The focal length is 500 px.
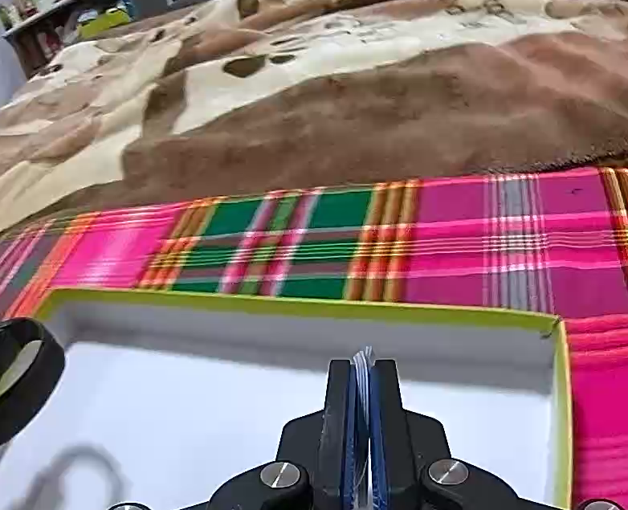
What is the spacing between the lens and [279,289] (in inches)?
10.64

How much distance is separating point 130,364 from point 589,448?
0.750 ft

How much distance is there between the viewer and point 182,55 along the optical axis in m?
0.869

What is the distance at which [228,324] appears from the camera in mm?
233

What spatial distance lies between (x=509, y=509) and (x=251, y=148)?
51.0cm

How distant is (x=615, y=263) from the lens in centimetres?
21.4

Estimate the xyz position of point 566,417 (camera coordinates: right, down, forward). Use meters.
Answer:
(0.081, 0.053, 0.139)

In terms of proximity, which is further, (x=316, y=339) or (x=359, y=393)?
(x=316, y=339)

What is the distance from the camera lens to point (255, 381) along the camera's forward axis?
0.739 feet

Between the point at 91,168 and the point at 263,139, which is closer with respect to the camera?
the point at 263,139

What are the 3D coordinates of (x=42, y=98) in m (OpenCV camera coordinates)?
(-0.622, -0.349, 0.959)

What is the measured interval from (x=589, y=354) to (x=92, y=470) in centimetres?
23.6

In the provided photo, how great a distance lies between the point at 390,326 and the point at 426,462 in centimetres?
11.7

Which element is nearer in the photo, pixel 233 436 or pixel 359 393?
pixel 359 393

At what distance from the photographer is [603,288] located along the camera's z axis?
8.09 inches

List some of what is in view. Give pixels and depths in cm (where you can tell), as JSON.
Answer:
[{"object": "black looped wristband", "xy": [35, 381], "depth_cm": 17.3}, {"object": "thin blue-grey cord bracelet", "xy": [362, 357]}, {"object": "brown blanket", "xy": [441, 51], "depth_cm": 59.7}]

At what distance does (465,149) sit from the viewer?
1.397ft

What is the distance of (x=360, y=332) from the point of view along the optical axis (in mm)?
206
